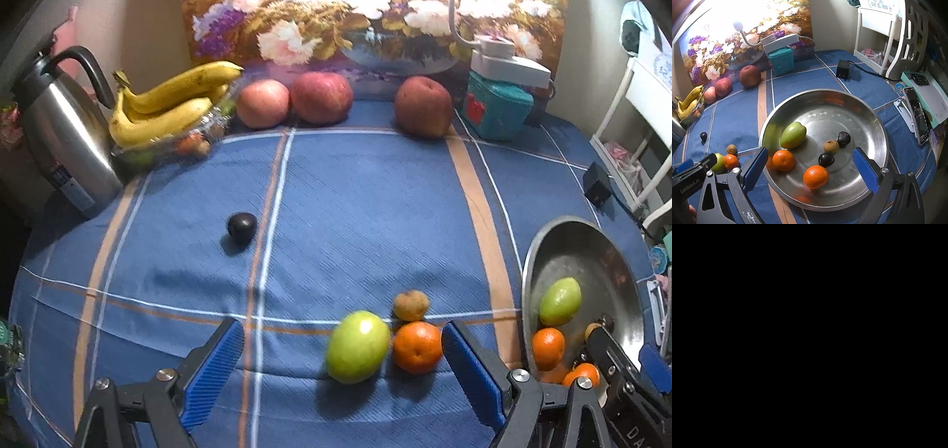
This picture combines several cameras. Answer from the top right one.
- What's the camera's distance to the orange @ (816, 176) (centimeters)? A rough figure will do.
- 13 cm
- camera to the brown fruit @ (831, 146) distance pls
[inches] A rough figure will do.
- 7 in
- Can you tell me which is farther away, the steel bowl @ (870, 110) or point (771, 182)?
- The steel bowl @ (870, 110)
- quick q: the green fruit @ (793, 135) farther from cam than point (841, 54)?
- No
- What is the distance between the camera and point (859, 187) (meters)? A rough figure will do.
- 0.13 m
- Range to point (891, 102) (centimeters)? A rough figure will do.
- 24 cm
